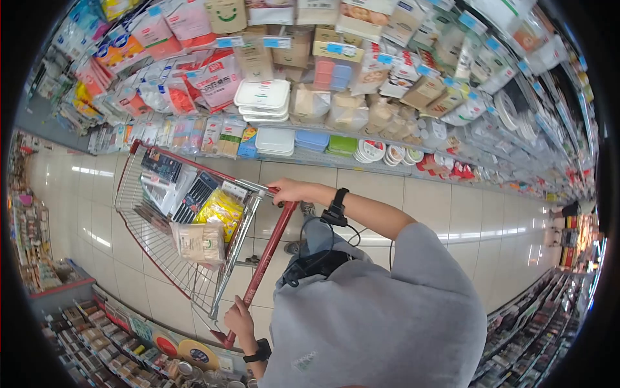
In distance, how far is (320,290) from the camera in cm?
36.8

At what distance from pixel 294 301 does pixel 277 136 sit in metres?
1.03

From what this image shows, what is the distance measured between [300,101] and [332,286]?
793mm

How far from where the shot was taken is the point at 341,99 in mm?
872

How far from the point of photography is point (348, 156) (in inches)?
53.63

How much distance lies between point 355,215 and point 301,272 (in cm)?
21.0

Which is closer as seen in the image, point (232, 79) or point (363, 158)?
point (232, 79)

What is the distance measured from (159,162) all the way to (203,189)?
29.6 centimetres

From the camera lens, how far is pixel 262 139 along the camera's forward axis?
4.142 ft

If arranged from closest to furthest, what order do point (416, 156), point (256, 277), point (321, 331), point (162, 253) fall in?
point (321, 331) → point (256, 277) → point (162, 253) → point (416, 156)

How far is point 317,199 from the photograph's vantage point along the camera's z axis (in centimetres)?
47.4

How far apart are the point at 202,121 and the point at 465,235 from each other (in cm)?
270.7

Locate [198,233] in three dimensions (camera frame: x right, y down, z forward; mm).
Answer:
(-460, 184, 715)

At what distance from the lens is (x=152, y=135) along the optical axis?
1257 millimetres

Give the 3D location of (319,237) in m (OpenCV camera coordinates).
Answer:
(0.039, 0.199, 0.794)

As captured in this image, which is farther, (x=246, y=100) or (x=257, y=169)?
(x=257, y=169)

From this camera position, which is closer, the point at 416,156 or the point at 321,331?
the point at 321,331

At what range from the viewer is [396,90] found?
0.71 meters

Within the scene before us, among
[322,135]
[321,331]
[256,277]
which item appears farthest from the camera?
[322,135]

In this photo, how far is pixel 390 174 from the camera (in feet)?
5.02

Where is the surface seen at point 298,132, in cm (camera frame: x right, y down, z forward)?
(-7.4, -34.7, 120.2)

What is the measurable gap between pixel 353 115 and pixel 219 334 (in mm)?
1049

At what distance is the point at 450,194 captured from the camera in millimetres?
1560
